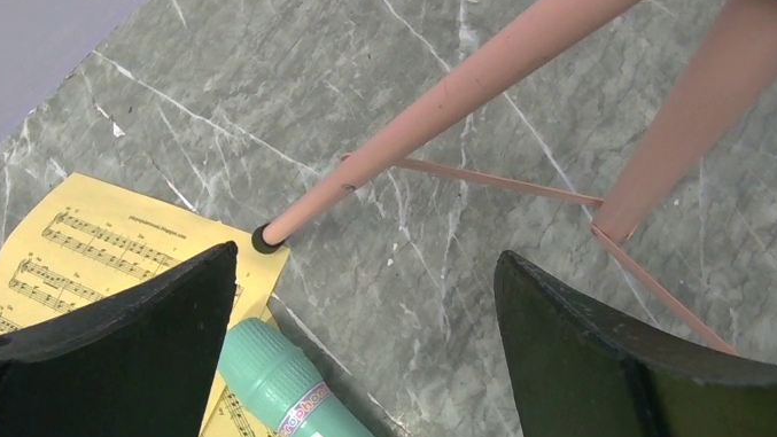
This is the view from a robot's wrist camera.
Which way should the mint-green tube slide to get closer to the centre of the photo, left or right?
Right
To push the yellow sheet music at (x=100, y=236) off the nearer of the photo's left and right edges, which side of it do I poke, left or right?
Right
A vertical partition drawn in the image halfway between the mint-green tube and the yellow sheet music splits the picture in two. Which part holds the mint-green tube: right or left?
Right
